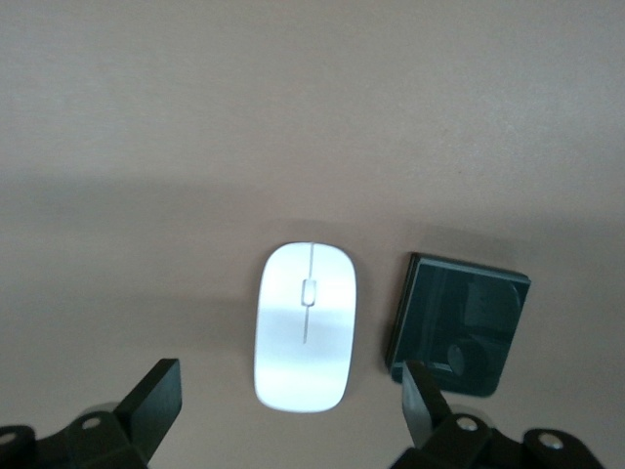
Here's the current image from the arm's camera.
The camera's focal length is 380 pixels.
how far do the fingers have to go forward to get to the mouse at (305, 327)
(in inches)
2.1
